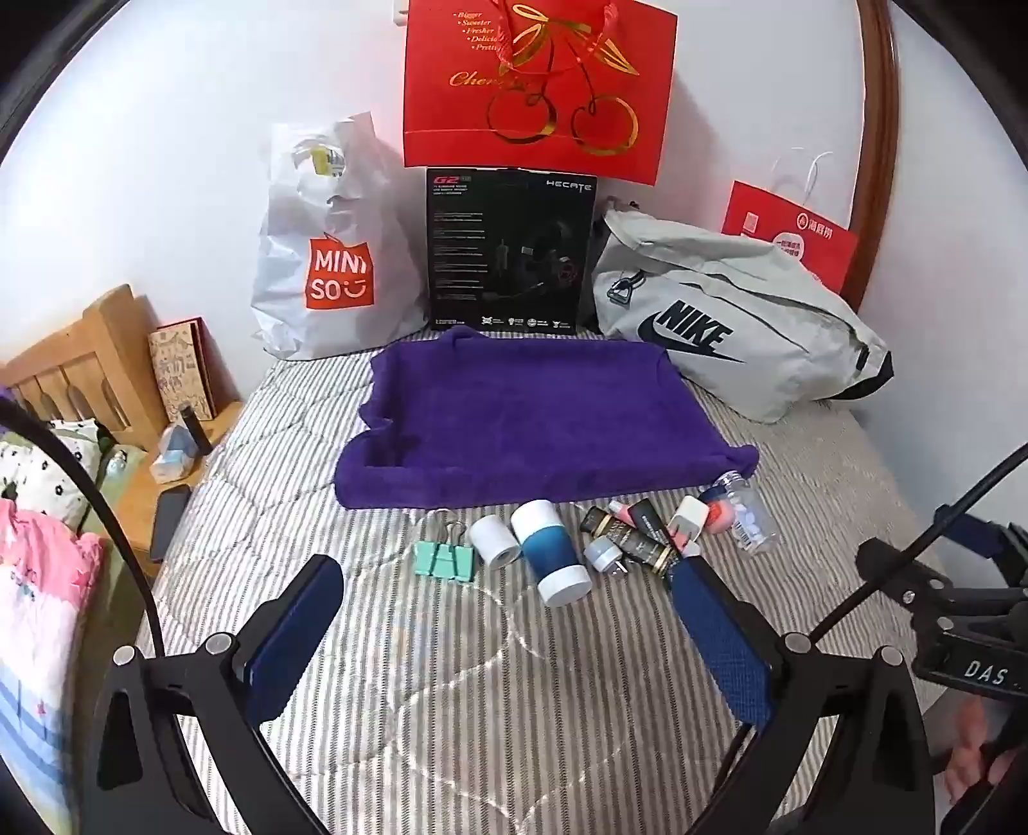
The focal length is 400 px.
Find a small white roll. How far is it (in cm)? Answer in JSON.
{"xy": [493, 539], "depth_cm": 27.6}
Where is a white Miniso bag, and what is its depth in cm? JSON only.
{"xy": [327, 256], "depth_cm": 37.3}
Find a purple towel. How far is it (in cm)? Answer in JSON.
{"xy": [534, 417], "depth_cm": 40.2}
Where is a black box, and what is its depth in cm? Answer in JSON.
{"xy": [511, 251], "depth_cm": 45.6}
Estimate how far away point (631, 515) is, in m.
0.303
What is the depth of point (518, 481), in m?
0.312
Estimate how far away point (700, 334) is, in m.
0.422
